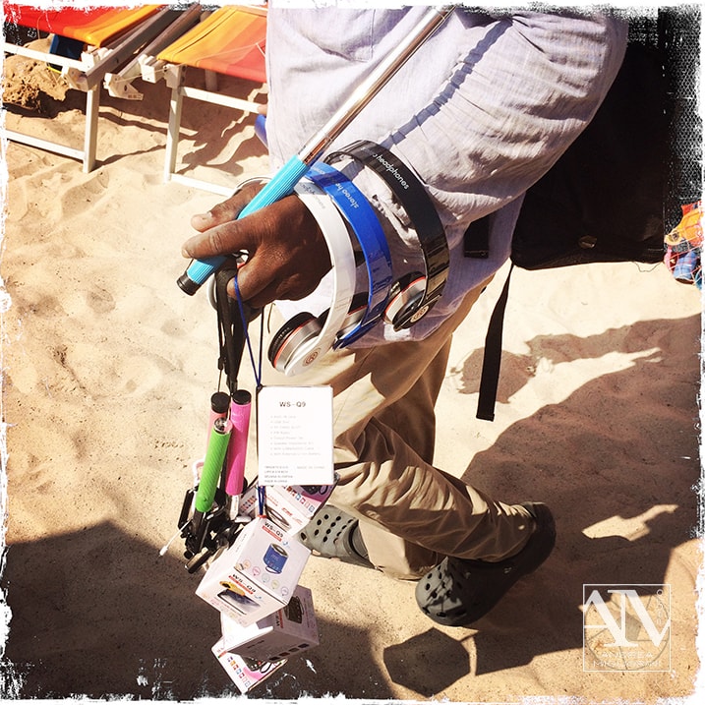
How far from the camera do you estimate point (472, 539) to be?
197cm

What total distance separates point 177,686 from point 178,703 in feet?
0.71

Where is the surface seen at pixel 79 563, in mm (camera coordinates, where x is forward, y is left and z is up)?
(2181, 769, -595)

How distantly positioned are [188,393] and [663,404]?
1.73 metres

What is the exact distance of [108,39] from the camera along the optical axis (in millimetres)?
3588

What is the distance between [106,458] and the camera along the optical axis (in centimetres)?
246

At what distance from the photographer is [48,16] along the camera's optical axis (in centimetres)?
363

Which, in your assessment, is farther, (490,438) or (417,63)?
(490,438)

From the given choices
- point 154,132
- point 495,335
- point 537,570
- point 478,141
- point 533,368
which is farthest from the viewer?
point 154,132

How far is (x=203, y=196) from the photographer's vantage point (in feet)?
11.7

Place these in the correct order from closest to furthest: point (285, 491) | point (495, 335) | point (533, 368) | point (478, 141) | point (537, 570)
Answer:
point (478, 141), point (285, 491), point (495, 335), point (537, 570), point (533, 368)

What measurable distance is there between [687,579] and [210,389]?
1.66m

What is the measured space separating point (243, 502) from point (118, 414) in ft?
4.16

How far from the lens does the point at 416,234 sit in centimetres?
120

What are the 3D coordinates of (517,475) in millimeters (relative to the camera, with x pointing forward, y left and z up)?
(2627, -560, -417)

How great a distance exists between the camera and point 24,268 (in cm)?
301

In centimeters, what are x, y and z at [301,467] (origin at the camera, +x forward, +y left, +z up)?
(127, 8, -19)

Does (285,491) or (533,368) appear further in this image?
(533,368)

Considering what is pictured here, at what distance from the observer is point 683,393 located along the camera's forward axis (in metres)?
2.91

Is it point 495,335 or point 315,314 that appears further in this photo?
point 495,335

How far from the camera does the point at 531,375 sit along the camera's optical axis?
2.96 meters

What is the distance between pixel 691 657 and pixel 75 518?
179 centimetres

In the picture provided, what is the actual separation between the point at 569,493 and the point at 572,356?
2.16 feet
